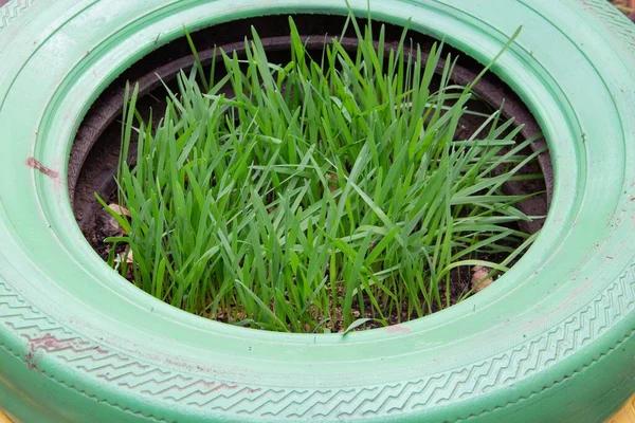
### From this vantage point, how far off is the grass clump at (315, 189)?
112.4 centimeters

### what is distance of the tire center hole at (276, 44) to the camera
120.6 centimeters

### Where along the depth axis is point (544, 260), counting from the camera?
99.0 centimeters

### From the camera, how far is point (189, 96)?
115.5 centimeters

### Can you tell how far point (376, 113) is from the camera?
111.2 centimeters

